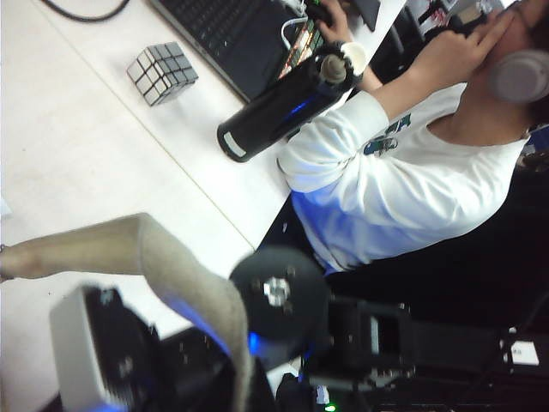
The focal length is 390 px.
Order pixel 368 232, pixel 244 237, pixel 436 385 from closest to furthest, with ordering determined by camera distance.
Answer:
pixel 436 385 < pixel 244 237 < pixel 368 232

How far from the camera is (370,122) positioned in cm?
64.9

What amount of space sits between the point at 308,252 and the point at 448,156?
1.365 feet

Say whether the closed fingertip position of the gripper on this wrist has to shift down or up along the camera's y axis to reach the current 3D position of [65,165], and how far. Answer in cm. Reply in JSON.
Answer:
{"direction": "up", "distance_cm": 8.4}

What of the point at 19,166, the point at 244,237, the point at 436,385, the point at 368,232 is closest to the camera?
the point at 436,385

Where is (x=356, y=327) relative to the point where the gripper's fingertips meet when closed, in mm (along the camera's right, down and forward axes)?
(65, 52, 196)

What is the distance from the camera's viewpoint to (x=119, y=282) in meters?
0.43

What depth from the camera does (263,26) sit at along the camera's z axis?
794 millimetres

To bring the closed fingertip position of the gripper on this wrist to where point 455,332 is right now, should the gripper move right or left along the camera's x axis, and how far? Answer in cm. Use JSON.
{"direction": "right", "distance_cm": 14.4}

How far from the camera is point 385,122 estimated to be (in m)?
0.66

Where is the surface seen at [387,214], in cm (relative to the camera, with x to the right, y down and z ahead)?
(19.1, 1.3, 70.5)

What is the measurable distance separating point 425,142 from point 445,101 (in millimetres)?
121

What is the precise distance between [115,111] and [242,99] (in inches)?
10.25

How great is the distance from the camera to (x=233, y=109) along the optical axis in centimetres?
68.0

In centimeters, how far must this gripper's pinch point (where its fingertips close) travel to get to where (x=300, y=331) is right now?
13.6

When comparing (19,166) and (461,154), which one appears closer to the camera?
(19,166)

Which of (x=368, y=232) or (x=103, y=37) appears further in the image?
(x=368, y=232)

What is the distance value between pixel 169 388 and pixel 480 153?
2.192 feet

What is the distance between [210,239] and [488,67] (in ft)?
1.72

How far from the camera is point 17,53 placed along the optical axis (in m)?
0.44

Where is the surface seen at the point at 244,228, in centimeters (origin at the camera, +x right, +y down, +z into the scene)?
(-5.8, 3.3, 59.5)

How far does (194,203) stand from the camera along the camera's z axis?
54.2 centimetres

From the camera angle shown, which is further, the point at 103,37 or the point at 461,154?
the point at 461,154

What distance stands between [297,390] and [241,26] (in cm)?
62.8

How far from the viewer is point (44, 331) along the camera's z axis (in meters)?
0.36

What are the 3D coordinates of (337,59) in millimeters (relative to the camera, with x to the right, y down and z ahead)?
(69, -181, 481)

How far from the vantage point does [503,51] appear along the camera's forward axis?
2.026 ft
